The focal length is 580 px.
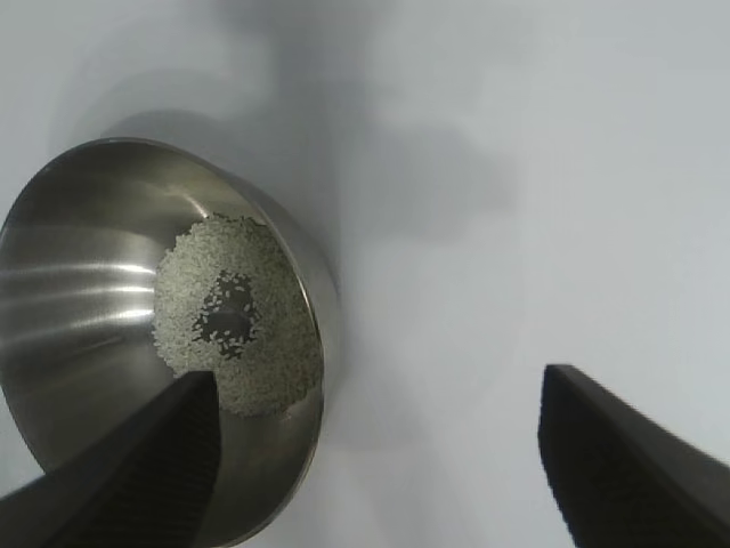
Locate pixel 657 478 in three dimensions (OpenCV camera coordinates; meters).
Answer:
(0.038, 0.029, 0.078)

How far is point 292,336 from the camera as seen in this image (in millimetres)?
351

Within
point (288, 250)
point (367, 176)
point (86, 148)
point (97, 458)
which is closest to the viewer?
point (97, 458)

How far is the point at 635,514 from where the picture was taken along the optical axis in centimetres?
8.4

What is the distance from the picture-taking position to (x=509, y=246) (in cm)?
31.5

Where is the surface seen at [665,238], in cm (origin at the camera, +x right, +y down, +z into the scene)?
(14.6, -1.1, 29.0)

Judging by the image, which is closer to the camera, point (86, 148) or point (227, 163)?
point (86, 148)

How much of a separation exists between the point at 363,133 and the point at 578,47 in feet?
0.396

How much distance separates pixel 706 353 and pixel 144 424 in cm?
27.9

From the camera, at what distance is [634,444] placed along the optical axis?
87 mm

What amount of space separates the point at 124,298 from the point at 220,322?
64 millimetres

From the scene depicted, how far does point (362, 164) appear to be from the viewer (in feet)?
1.108

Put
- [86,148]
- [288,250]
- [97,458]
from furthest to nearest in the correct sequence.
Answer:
[86,148] > [288,250] > [97,458]

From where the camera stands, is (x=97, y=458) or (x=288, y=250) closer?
(x=97, y=458)

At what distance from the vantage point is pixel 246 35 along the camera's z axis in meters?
0.356

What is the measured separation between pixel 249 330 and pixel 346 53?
176mm

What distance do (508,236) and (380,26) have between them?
137 millimetres

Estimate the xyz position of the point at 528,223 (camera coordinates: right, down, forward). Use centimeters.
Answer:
(8.5, -2.0, 31.0)

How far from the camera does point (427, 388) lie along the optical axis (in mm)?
335

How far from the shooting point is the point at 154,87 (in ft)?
1.247

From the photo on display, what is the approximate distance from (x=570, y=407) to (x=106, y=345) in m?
0.331

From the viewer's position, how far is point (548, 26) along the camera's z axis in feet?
0.988

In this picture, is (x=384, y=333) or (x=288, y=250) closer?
(x=288, y=250)
